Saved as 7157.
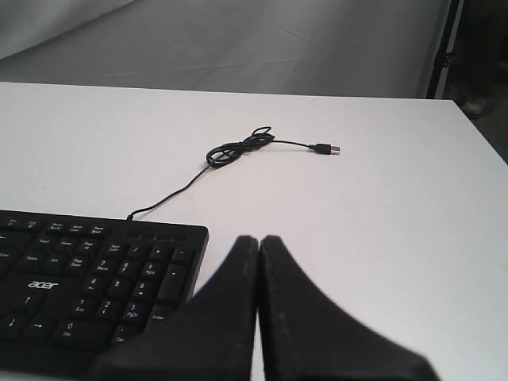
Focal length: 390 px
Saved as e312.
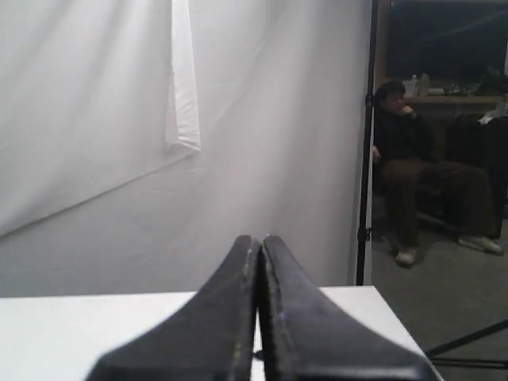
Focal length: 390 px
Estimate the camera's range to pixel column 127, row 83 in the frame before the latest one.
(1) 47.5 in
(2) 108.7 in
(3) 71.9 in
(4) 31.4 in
1
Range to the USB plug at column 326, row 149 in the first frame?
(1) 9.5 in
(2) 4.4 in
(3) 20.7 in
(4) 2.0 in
3
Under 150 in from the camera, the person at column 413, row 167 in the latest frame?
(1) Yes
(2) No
1
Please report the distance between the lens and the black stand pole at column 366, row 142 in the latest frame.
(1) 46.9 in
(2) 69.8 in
1
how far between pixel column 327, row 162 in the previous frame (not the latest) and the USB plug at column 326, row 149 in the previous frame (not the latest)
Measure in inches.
1.1 in
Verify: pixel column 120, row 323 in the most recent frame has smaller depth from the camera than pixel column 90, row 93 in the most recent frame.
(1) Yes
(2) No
1
